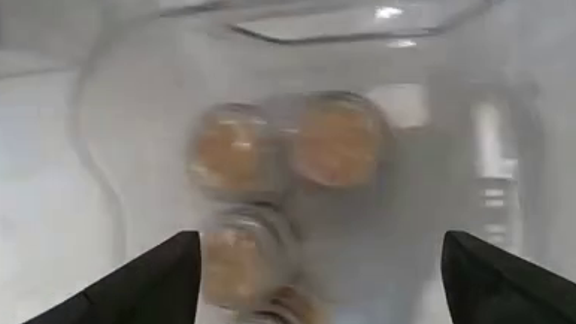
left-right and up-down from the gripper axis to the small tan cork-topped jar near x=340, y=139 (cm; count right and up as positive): +1.2, +0.3
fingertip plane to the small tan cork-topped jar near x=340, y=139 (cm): 8.3
